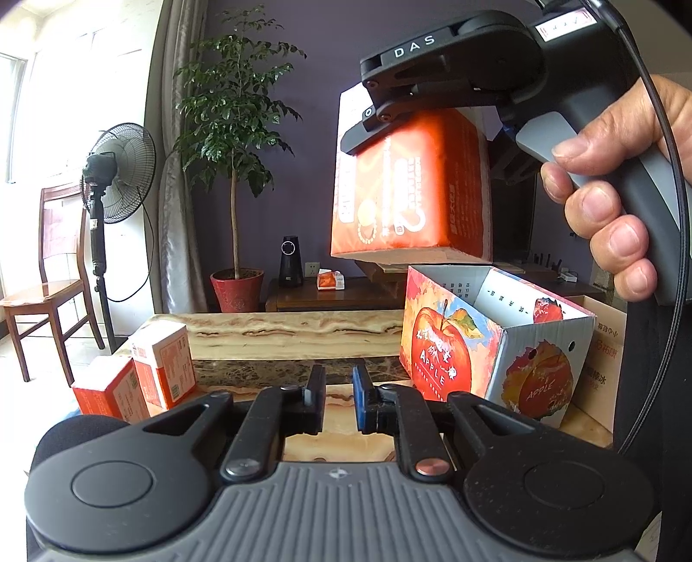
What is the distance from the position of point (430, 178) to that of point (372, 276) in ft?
4.498

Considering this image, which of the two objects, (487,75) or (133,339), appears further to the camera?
(133,339)

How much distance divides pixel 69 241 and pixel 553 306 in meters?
2.043

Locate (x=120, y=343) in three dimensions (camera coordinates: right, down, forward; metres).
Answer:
(-1.118, 0.226, 1.360)

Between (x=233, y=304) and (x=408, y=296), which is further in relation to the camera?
(x=233, y=304)

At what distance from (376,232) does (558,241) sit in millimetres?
2534

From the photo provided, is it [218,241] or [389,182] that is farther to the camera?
[218,241]

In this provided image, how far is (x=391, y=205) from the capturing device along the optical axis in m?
0.174

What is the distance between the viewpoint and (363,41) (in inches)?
57.27

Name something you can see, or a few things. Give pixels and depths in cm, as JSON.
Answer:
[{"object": "orange-and-white tissue pack", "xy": [411, 190], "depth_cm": 16.4}, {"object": "marble-patterned table", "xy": [277, 333], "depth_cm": 82.8}, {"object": "apple-printed carton", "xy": [498, 355], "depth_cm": 35.2}]

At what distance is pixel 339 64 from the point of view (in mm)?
1491

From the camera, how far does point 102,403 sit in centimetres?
32.6

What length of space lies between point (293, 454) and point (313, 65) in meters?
1.880

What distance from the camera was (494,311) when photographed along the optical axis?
0.615 metres

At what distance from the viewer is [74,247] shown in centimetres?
128.7

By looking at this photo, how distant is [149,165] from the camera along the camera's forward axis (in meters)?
1.079

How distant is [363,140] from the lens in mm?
182

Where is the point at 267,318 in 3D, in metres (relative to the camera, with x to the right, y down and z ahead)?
(-0.210, 0.055, 0.931)
